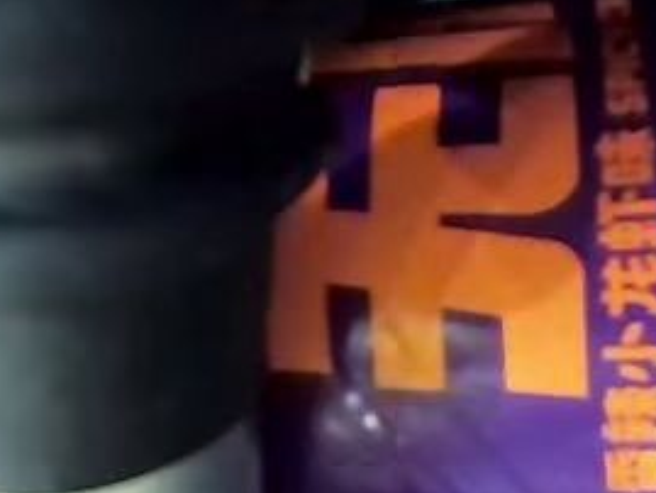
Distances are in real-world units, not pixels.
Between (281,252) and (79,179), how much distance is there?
25 millimetres

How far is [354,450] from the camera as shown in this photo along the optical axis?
74 mm

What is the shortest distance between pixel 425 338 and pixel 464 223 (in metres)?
0.012

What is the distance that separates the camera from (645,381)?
67mm

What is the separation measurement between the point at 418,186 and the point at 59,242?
1.35 inches

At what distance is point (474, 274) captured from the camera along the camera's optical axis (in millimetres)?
71

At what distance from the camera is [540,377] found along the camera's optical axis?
7.0 cm

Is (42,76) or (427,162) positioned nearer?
(42,76)

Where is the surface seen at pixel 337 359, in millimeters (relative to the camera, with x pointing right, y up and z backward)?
(1, -12, -74)

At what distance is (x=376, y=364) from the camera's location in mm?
73

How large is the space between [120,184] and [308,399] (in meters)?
0.031

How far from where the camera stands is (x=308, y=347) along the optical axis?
0.247 ft

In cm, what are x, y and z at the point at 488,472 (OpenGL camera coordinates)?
(1.6, -2.2, -7.1)

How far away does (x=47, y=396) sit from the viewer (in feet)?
0.203

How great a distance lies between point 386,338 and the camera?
7.3 centimetres

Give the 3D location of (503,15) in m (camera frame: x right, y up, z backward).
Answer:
(0.018, 0.024, -0.078)

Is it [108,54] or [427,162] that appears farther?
[427,162]

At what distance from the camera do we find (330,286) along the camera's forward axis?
0.075m
